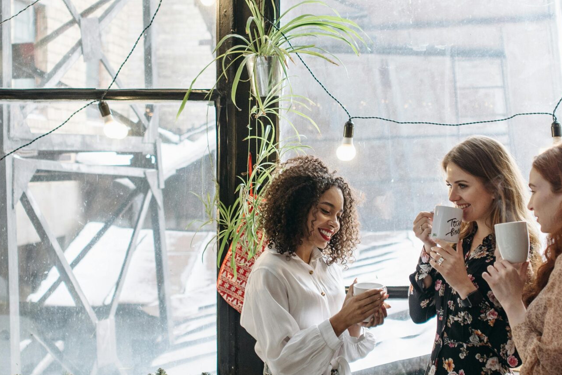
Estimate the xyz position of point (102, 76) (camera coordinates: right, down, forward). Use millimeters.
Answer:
(-717, -449, 2882)

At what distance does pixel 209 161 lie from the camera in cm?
289

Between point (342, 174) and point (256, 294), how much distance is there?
0.99 metres

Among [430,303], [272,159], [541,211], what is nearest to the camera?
[541,211]

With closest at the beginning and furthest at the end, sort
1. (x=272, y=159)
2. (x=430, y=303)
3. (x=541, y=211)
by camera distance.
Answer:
1. (x=541, y=211)
2. (x=430, y=303)
3. (x=272, y=159)

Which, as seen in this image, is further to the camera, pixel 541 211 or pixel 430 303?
pixel 430 303

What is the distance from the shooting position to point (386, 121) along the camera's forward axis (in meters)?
2.91

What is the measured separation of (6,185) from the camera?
293 cm

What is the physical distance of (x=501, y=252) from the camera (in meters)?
1.76

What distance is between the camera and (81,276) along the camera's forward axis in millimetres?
2947

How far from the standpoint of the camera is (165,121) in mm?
2893

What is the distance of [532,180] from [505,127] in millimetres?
1167

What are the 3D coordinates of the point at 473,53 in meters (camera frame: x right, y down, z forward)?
(0.77, -0.54, 2.88)

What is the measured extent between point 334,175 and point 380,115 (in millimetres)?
730

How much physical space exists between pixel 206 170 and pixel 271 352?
104 cm

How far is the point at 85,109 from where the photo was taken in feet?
9.49

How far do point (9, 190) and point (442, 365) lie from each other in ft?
6.12

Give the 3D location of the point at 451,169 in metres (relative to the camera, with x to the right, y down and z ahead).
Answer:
(0.48, -0.05, 2.04)

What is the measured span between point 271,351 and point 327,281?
0.35 m

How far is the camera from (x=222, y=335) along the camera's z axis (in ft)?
9.31

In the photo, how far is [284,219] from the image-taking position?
218 cm

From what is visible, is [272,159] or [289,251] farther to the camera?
[272,159]

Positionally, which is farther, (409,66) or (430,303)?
(409,66)
